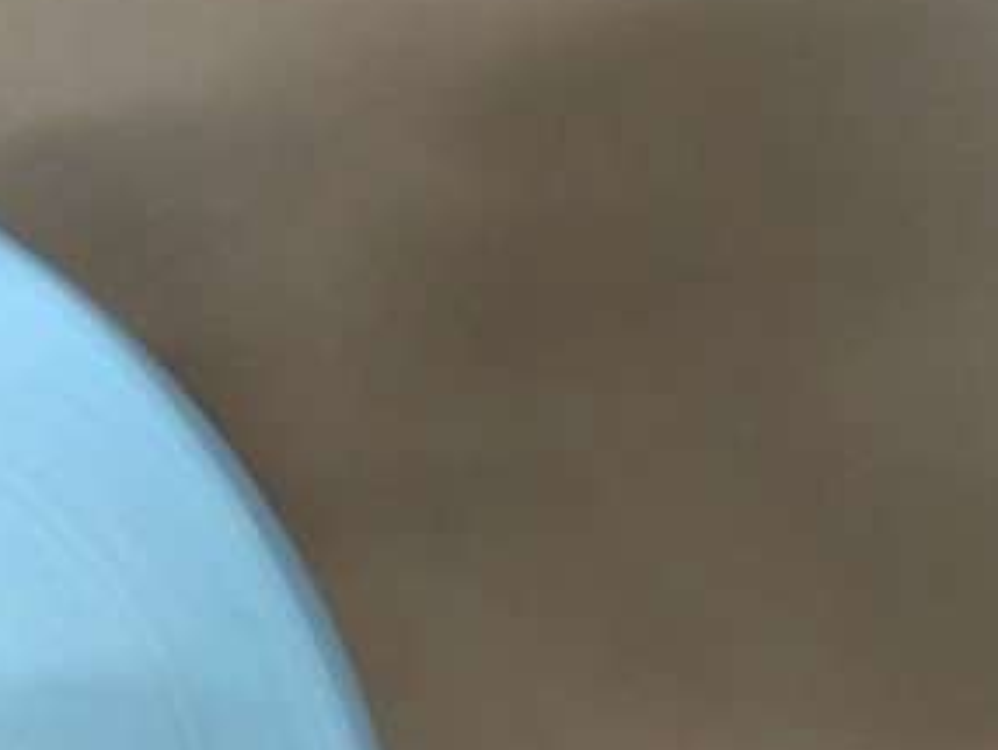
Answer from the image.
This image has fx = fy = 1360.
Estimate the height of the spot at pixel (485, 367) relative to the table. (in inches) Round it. about 0 inches
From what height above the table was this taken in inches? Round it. about 13 inches
